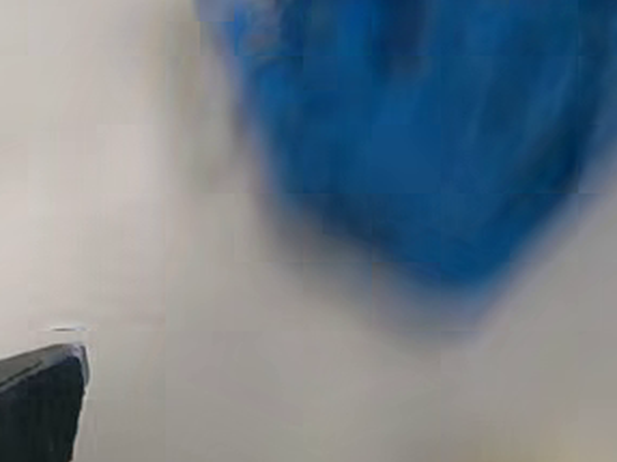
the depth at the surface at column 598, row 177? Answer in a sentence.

The camera is separated from the surface at column 598, row 177 by 256 mm.

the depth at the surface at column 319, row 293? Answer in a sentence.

The camera is separated from the surface at column 319, row 293 by 244 mm.

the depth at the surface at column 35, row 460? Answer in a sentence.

The camera is separated from the surface at column 35, row 460 by 85 mm.

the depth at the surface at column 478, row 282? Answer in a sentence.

The camera is separated from the surface at column 478, row 282 by 229 mm.

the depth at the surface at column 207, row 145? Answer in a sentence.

The camera is separated from the surface at column 207, row 145 by 292 mm.

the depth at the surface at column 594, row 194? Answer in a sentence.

The camera is separated from the surface at column 594, row 194 by 252 mm.

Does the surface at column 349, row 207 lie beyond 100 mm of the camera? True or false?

true

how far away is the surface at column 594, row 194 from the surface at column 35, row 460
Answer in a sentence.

The real-world distance between the surface at column 35, row 460 and the surface at column 594, row 194 is approximately 204 mm.

